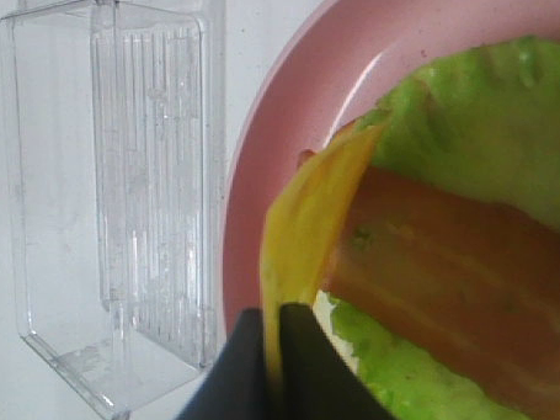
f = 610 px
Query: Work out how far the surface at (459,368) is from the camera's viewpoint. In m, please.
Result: From the lens, the surface at (459,368) is about 0.157 meters away.
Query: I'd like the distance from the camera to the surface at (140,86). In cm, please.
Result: From where the picture was taken, the surface at (140,86) is about 31.8 centimeters away.
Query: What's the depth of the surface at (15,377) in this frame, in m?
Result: The surface at (15,377) lies at roughly 0.559 meters from the camera.
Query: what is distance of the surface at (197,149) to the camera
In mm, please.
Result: The surface at (197,149) appears at a camera distance of 286 millimeters.
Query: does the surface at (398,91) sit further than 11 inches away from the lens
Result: Nope.
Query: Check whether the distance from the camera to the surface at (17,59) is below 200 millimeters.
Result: Nope.
